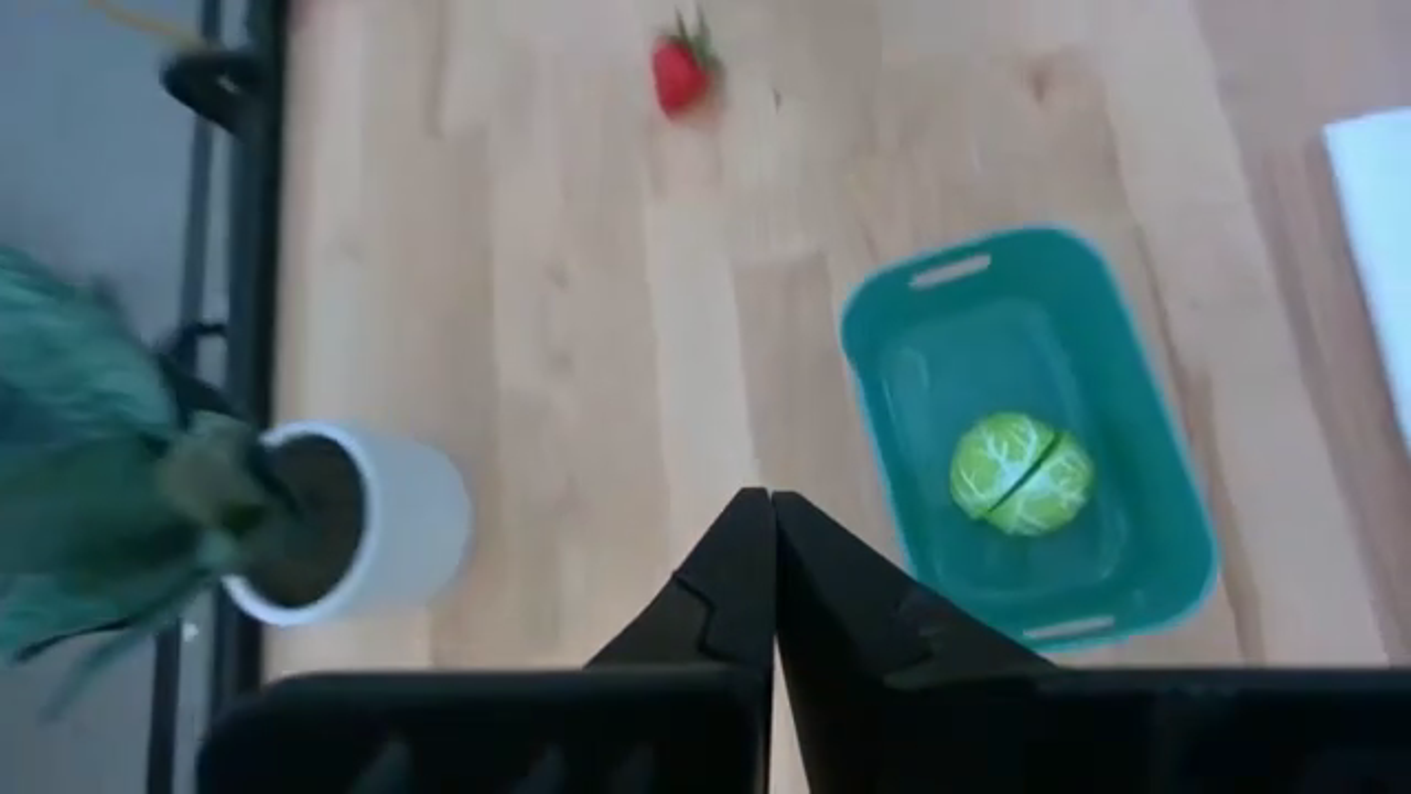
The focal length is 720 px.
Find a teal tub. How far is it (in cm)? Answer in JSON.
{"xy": [986, 327], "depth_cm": 33.0}
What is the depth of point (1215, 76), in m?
0.32
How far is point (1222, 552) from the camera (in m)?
0.29
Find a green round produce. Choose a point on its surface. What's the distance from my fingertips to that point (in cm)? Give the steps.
Where the fingertips would meet: pixel (777, 529), depth ≈ 11.0 cm
Green round produce: pixel (1021, 464), depth ≈ 27.7 cm
Forward = object depth - fingertip depth = 27.7 - 11.0 = 16.7 cm
Right of the fingertips ≈ 11.1 cm
Down from the fingertips ≈ 0.4 cm
Straight-line distance = √(forward² + right² + down²) = √(16.7² + 11.1² + 0.4²) = 20.1 cm
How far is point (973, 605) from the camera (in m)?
0.31
